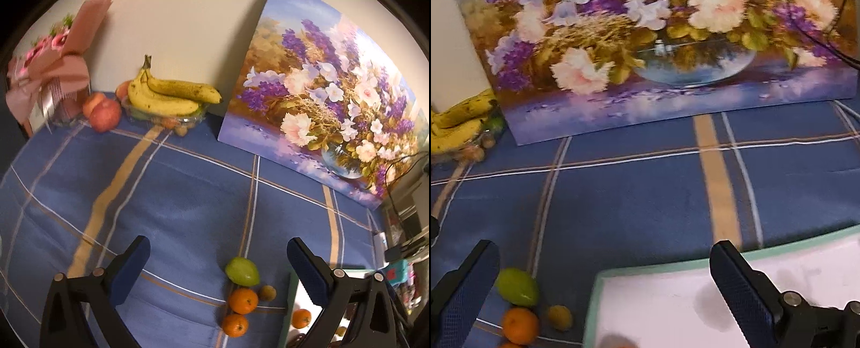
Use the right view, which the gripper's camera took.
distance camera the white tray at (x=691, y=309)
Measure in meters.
0.212 m
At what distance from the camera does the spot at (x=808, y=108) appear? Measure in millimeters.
346 mm
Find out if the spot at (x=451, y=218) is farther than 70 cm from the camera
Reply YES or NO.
NO
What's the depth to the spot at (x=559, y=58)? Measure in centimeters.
33.1 cm
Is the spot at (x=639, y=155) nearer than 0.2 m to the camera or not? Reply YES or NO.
NO
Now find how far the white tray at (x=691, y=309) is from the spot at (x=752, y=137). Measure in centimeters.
22.2 cm
